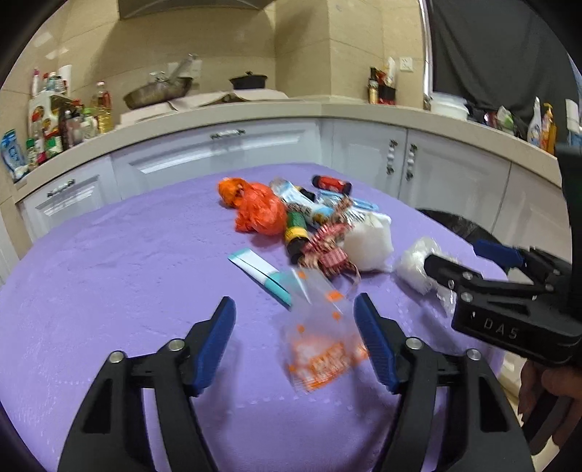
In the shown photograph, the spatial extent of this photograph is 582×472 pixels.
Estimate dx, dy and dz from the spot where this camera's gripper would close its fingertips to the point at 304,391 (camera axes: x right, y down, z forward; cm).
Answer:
(0.6, 5.0, -2.3)

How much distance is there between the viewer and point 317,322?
109 mm

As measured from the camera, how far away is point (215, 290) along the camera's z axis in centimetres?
17.7

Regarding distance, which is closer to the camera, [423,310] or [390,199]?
[423,310]

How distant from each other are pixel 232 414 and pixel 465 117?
1.111 meters

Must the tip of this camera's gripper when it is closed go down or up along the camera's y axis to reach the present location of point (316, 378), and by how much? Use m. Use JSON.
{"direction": "down", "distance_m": 0.043}

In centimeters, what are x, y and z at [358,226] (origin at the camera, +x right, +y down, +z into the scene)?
(5.0, -1.4, 17.0)

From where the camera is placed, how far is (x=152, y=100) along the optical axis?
1.913 feet

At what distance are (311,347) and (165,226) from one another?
0.262 metres

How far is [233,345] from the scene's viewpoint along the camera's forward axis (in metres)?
0.134

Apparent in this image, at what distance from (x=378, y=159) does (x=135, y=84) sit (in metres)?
1.237

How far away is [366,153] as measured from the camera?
73.9cm

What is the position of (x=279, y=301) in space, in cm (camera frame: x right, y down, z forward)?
(-1.2, 4.4, 16.8)

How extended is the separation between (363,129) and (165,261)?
0.762m

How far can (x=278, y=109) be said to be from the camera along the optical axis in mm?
700

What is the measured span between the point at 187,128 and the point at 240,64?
31.80 inches

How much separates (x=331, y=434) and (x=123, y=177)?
0.765 m

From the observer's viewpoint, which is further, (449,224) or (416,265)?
(449,224)

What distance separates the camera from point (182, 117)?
53.5cm

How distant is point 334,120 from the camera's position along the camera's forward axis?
2.590 ft

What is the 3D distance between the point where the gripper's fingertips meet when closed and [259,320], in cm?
3.9

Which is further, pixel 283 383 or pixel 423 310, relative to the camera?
pixel 423 310

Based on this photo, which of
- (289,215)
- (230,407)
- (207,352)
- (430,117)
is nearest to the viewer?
(207,352)

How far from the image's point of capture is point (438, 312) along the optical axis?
0.150m

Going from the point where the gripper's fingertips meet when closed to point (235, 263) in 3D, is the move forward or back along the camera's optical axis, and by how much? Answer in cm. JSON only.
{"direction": "forward", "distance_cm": 7.3}

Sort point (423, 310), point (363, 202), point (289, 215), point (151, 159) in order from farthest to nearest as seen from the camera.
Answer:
1. point (151, 159)
2. point (363, 202)
3. point (289, 215)
4. point (423, 310)

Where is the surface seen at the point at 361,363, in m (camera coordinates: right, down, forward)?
(0.042, 0.075, 0.121)
